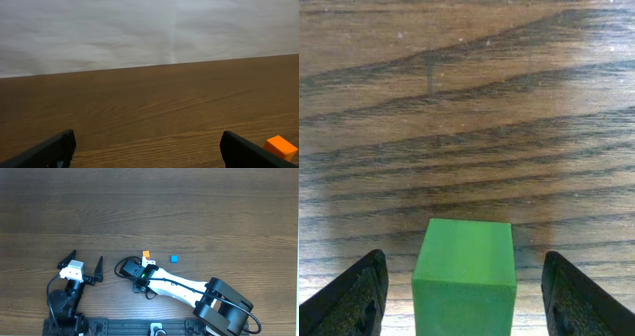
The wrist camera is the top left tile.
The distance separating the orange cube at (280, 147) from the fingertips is 9.2 inches.
